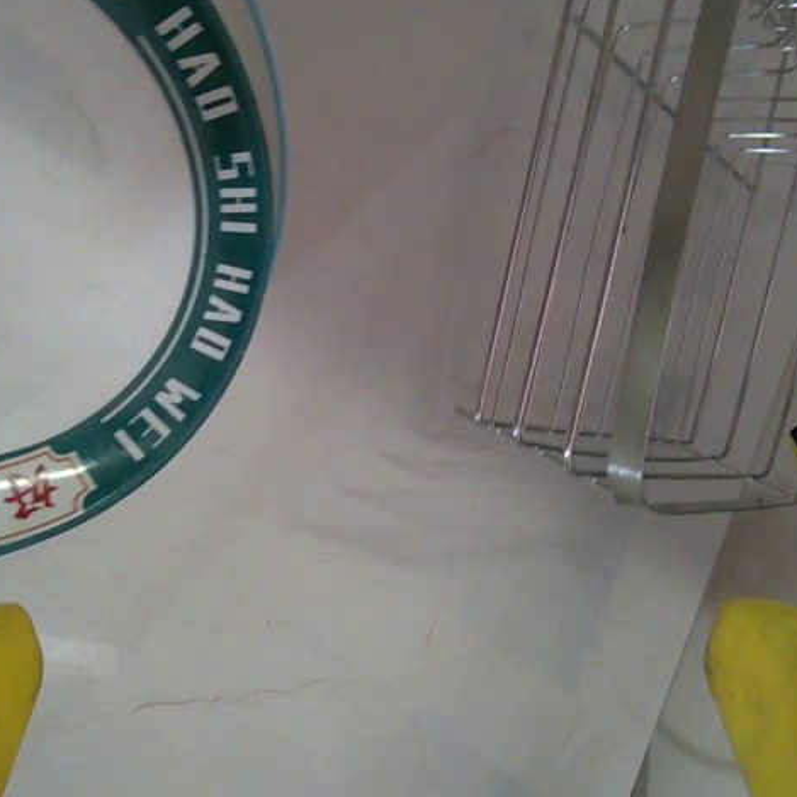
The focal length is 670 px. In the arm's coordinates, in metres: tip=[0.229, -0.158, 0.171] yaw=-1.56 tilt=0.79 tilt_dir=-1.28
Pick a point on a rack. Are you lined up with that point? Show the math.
Rack: pixel (666, 299)
Spot straight below the gripper: (24, 425)
Offset right in the picture ≈ 0.202 m
Offset up in the picture ≈ 0.026 m
Picture right, in the arm's axes = (cos(yaw), sin(yaw)) = (cos(-1.56), sin(-1.56)) = (0.011, -1.000)
Picture up, in the arm's axes = (-sin(yaw), cos(yaw)) = (1.000, 0.011)
Move = offset right × picture right + offset up × picture up = 0.202 × (0.011, -1.000) + 0.026 × (1.000, 0.011) = (0.028, -0.202) m
New position = tip + move = (0.229, -0.158) + (0.028, -0.202) = (0.257, -0.360) m
Distance to move = √(0.028² + (-0.202)²) = 0.204 m
Lined up (within 0.02 m)? 0.204 ≥ 0.02, so no
